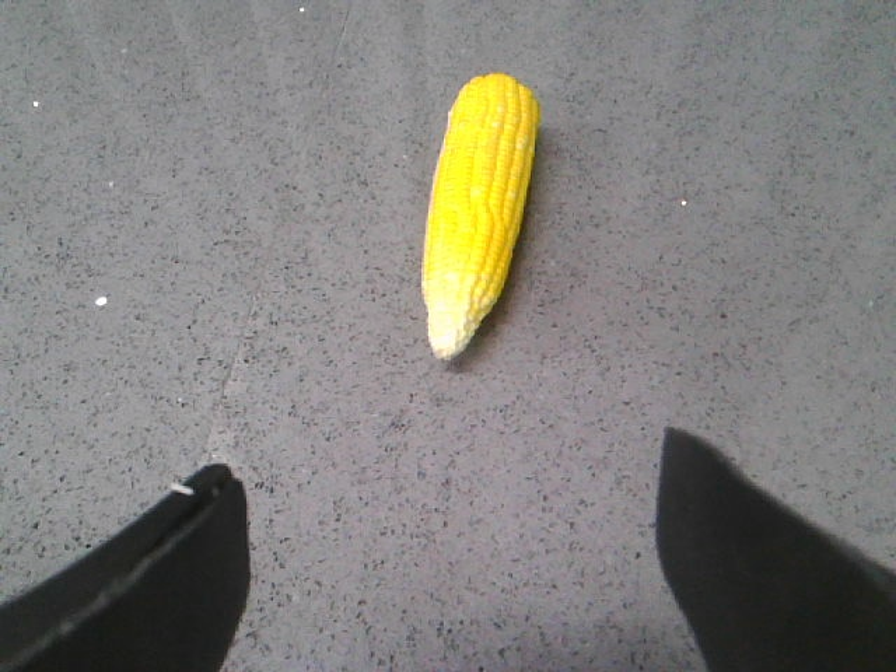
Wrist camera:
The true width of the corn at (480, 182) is 0.045 meters.
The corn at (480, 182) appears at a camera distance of 0.343 meters.
